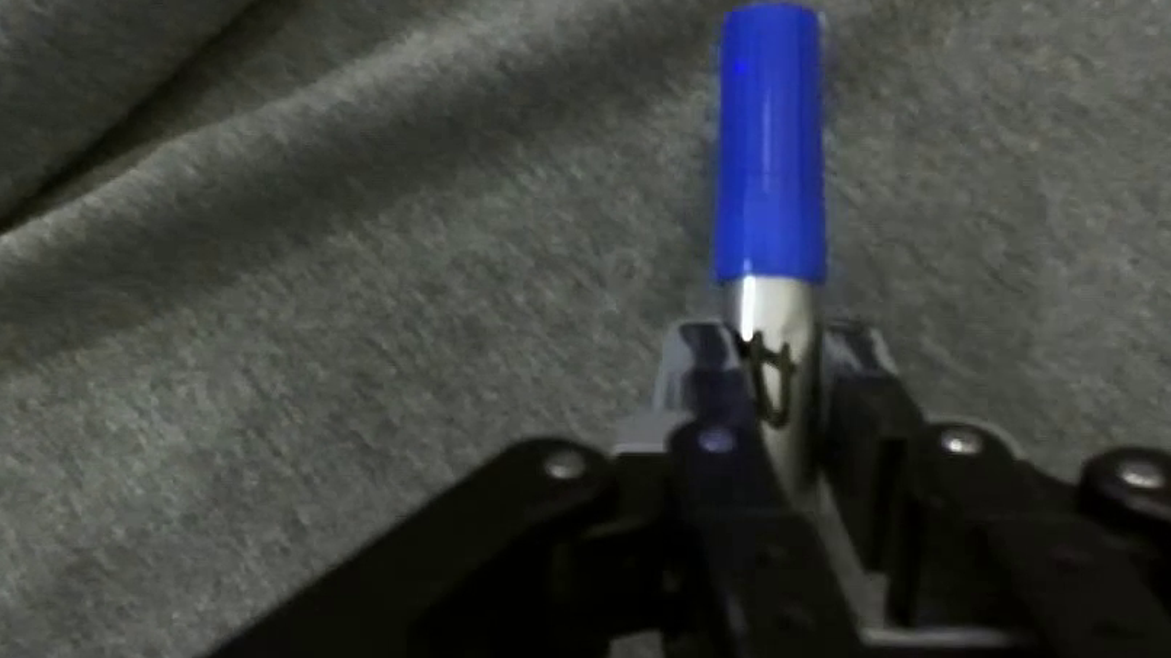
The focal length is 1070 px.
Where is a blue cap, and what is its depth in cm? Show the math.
Position in the image: (770, 175)
Edges: (719, 143), (821, 143)
Size in the image = 821 - 719 = 102 px
Physical size: about 1.6 cm
Depth = focal length * physical size / size in the image = 1070 * 1.6 / 102 = 16.8 cm
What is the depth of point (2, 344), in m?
0.199
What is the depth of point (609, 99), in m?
0.206
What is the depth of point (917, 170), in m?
0.204
